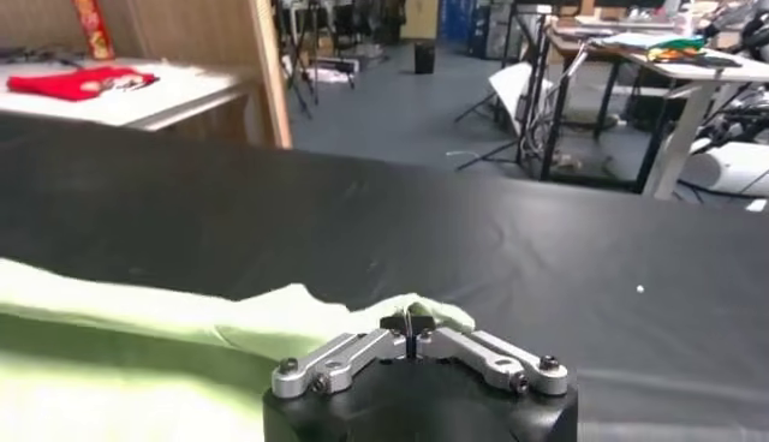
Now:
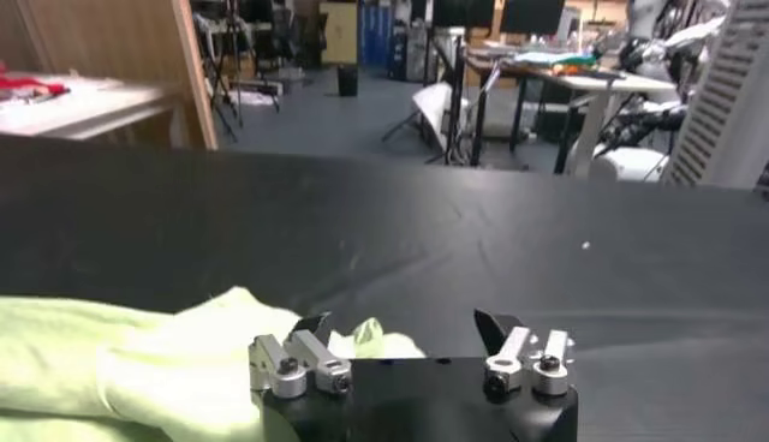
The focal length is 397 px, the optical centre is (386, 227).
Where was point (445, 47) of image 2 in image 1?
[529, 23]
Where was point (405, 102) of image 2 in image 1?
[481, 83]
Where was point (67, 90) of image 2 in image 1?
[158, 79]
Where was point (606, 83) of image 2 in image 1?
[714, 72]
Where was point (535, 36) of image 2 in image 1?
[636, 10]
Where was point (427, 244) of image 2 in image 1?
[462, 270]
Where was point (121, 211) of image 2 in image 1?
[182, 210]
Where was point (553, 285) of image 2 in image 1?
[593, 334]
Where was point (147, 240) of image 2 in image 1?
[198, 243]
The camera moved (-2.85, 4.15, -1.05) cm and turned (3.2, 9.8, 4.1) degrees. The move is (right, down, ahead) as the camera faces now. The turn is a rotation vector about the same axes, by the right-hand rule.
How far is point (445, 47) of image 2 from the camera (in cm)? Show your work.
Match in image 1: (529, 23)
Lens distortion: small
Corrected for the turn = (529, 23) rotated by (-3.2, -9.8, -4.1) degrees = (441, 51)
Disparity in x = 441 - 445 = -4 px, too small to triangulate
Depth by eye ≈ 345.9 cm
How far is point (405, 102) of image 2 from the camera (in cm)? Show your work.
Match in image 1: (481, 83)
Lens distortion: small
Corrected for the turn = (481, 83) rotated by (-3.2, -9.8, -4.1) degrees = (401, 107)
Disparity in y = 107 - 102 = 5 px, too small to triangulate
Depth by eye ≈ 473.5 cm
